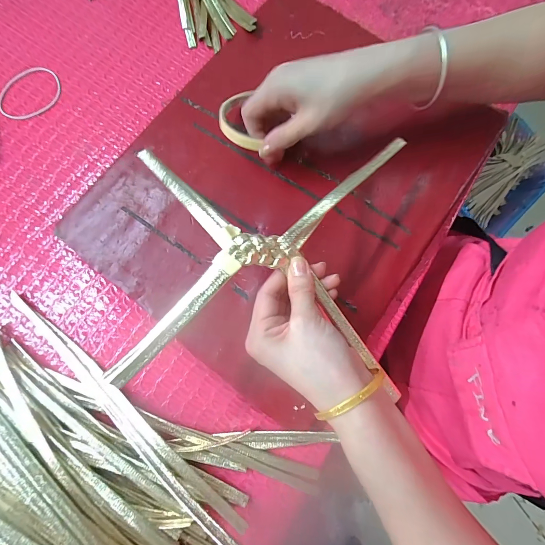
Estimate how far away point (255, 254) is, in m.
0.205
